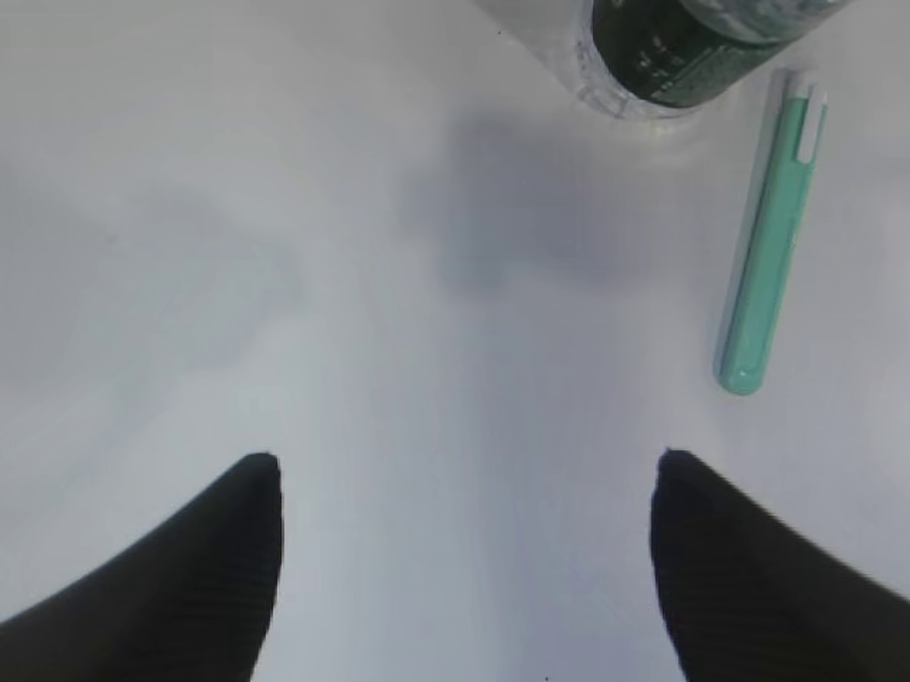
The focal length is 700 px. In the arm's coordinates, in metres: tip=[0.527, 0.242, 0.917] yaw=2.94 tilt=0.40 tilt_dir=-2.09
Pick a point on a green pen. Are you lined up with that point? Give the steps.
Green pen: at (788, 181)
Where the gripper would land: (414, 413)
Error right in the image ≈ 0.141 m
Error up in the image ≈ 0.090 m
Image right, in the arm's axes = (cos(yaw), sin(yaw)) = (cos(2.94), sin(2.94)) = (-0.980, 0.200)
Image up, in the arm's axes = (-sin(yaw), cos(yaw)) = (-0.200, -0.980)
Move = error right × image right + error up × image up = 0.141 × (-0.980, 0.200) + 0.090 × (-0.200, -0.980) = (-0.156, -0.060) m
Goal = tip + move = (0.527, 0.242) + (-0.156, -0.060) = (0.371, 0.182) m
Length of the move = √((-0.156)² + (-0.060)²) = 0.167 m
Lined up (within 0.02 m)? 0.167 ≥ 0.02, so no
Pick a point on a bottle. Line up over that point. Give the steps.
Bottle: at (659, 57)
Where the gripper would land: (414, 413)
Error right in the image ≈ 0.069 m
Error up in the image ≈ 0.116 m
Image right, in the arm's axes = (cos(yaw), sin(yaw)) = (cos(2.94), sin(2.94)) = (-0.980, 0.200)
Image up, in the arm's axes = (-sin(yaw), cos(yaw)) = (-0.200, -0.980)
Move = error right × image right + error up × image up = 0.069 × (-0.980, 0.200) + 0.116 × (-0.200, -0.980) = (-0.091, -0.100) m
Goal = tip + move = (0.527, 0.242) + (-0.091, -0.100) = (0.436, 0.142) m
Length of the move = √((-0.091)² + (-0.100)²) = 0.135 m
Already lined up (within 0.02 m)? 0.135 ≥ 0.02, so no
